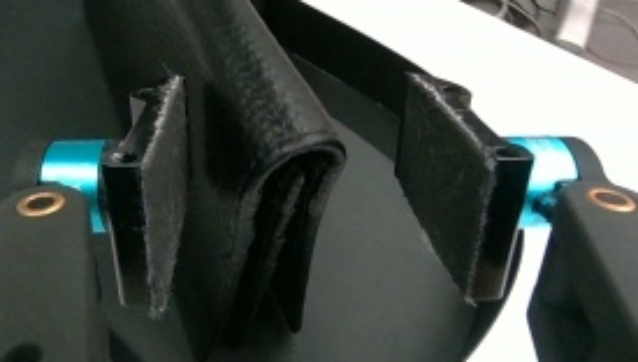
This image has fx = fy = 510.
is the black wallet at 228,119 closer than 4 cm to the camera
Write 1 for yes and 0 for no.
0
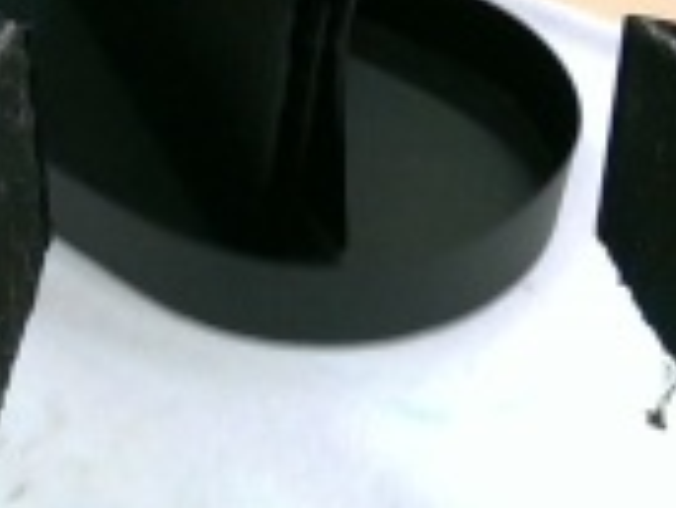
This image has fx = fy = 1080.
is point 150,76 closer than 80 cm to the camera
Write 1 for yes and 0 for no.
1
